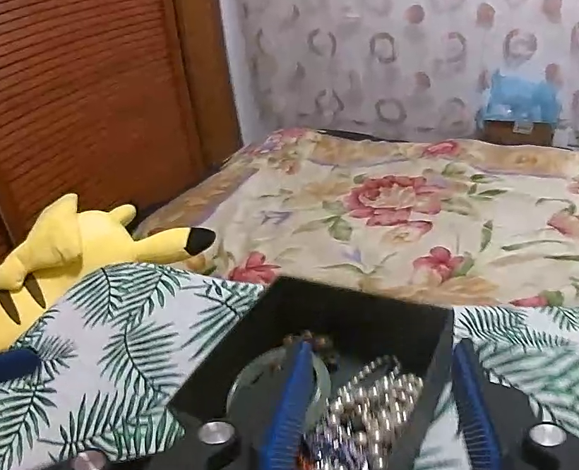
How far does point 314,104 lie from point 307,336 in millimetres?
2061

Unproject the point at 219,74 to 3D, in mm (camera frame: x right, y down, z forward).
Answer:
(-404, -861, 2239)

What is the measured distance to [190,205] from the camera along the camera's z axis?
1156mm

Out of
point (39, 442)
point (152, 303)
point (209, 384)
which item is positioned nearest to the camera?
point (209, 384)

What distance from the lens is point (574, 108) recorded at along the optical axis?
1575mm

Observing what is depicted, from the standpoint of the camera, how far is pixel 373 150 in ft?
4.53

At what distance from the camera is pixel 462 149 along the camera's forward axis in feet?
4.11

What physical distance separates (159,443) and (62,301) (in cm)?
25.4

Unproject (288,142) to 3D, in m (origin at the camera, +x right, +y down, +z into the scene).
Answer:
(-0.009, -0.319, 1.483)

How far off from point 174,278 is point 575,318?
20.94 inches

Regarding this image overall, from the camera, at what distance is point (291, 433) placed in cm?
9.4

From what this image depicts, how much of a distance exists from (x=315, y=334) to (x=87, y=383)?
0.681 feet

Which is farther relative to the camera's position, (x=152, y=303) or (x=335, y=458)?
(x=152, y=303)

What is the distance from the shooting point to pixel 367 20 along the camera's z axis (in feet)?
6.10

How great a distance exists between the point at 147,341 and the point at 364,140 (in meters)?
1.21

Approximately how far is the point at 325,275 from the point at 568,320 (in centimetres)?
46.6

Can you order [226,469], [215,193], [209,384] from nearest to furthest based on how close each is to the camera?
[226,469], [209,384], [215,193]

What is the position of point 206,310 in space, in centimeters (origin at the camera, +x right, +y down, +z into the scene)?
(-7.6, 6.7, 38.5)

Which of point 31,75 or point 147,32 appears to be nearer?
point 31,75

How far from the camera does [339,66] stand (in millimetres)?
2048

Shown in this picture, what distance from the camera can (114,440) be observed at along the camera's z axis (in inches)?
10.96

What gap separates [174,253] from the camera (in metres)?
0.82

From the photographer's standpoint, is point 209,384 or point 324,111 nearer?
point 209,384
